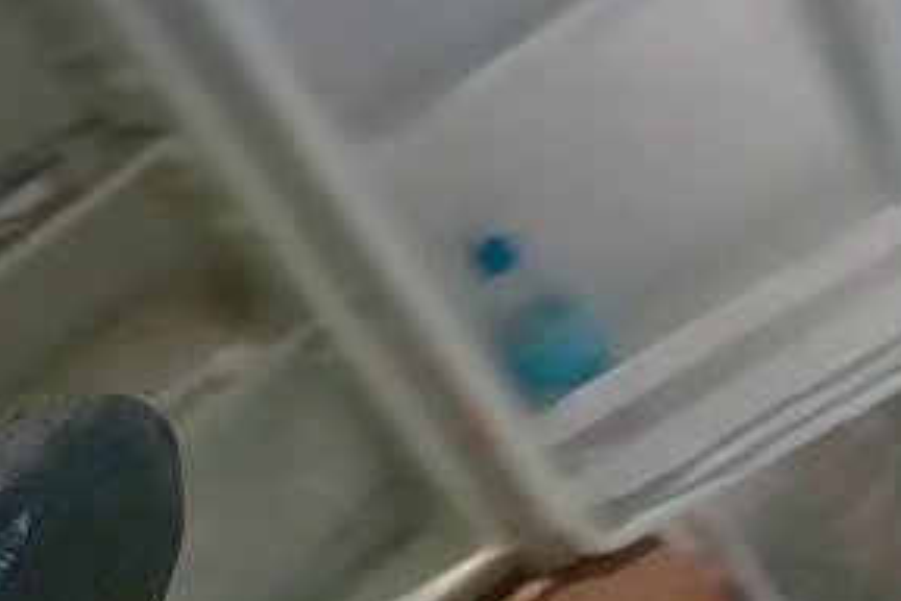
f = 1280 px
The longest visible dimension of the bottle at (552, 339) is 11.7 cm.
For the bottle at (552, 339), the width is 5.3 cm.
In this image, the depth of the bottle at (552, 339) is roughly 87.1 cm.
